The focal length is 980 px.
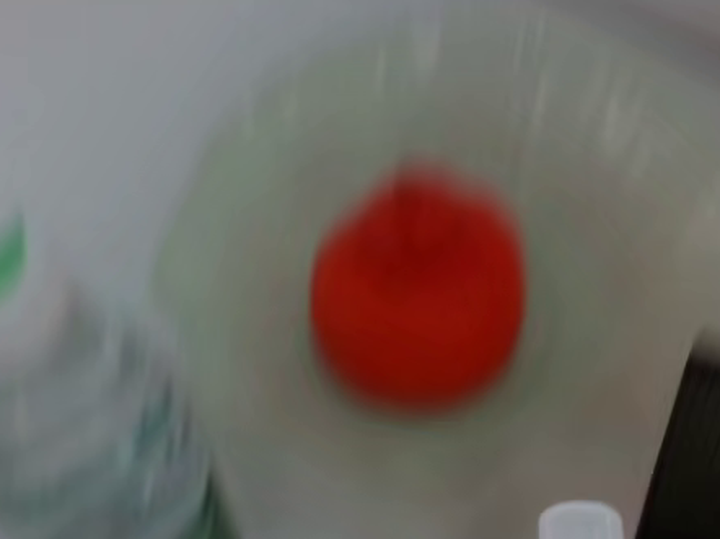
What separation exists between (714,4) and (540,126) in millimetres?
92

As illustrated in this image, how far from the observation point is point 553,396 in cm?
40.7

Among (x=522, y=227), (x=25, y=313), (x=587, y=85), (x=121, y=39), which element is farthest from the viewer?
(x=121, y=39)

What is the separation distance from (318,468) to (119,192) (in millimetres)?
204

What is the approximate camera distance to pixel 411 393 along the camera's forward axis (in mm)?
370

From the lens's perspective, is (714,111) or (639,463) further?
(714,111)

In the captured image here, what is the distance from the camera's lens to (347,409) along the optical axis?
40.7cm

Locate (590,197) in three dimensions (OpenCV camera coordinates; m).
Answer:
(0.109, -0.034, 0.469)

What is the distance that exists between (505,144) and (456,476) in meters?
0.153

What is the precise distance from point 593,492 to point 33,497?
0.215m

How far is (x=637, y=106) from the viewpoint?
509 millimetres

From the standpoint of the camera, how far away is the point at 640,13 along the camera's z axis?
1.573ft

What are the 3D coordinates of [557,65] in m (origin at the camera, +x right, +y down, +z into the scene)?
(0.106, -0.109, 0.535)

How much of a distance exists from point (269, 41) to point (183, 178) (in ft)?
0.373

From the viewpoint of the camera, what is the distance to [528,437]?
1.303ft

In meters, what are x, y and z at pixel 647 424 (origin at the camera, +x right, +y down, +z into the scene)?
(0.114, 0.061, 0.392)

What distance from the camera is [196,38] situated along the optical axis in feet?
1.946

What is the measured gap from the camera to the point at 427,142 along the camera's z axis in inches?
17.84

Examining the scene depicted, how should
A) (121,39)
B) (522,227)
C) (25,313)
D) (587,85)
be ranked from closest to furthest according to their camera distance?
(25,313) < (522,227) < (587,85) < (121,39)

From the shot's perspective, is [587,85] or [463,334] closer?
[463,334]

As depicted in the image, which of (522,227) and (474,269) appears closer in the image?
(474,269)

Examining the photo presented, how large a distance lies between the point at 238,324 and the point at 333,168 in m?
0.086

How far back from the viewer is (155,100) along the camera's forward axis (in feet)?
1.844
